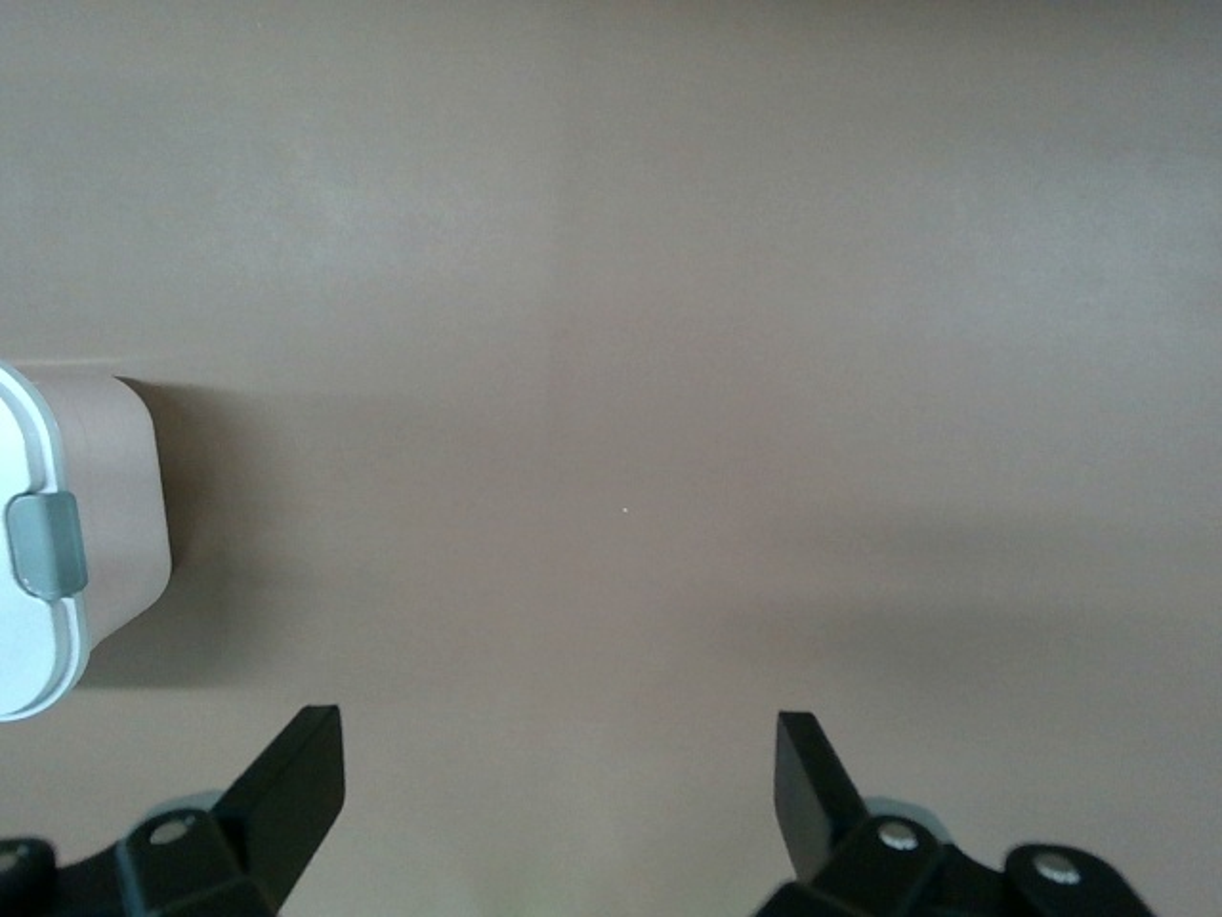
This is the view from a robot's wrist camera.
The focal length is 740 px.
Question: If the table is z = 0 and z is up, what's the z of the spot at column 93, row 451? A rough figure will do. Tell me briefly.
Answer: Relative to the table, the height of the spot at column 93, row 451 is 97 millimeters.

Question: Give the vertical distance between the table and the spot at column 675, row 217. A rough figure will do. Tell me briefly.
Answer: Relative to the table, the height of the spot at column 675, row 217 is 0 millimeters.

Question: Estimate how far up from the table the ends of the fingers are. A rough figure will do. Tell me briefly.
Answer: To bring its tips level with the table, the hand must descend 420 millimeters.

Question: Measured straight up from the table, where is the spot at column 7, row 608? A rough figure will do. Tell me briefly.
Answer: Relative to the table, the height of the spot at column 7, row 608 is 163 millimeters.

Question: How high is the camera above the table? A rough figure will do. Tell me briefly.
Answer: The lens's height over the table is 572 millimeters.

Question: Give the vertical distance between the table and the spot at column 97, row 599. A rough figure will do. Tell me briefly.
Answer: The spot at column 97, row 599 is 116 millimeters above the table.

